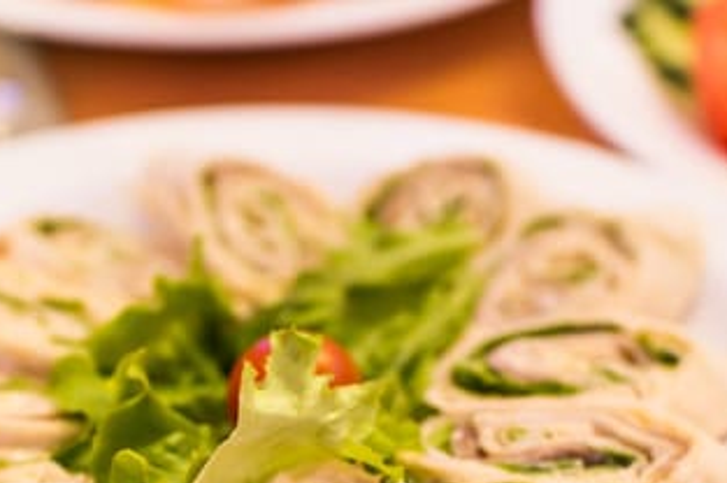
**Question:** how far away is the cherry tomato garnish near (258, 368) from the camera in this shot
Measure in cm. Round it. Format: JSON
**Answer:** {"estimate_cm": 62}

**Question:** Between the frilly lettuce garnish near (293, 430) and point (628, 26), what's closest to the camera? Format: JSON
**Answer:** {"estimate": "frilly lettuce garnish near (293, 430)"}

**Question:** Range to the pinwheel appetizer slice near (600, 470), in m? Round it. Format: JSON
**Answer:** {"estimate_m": 0.61}

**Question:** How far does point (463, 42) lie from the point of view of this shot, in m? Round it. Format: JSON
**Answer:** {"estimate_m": 0.85}

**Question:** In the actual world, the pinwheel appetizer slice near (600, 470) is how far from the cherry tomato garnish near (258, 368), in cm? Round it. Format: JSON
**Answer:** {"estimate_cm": 8}

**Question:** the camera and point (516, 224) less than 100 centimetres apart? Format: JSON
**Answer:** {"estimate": true}

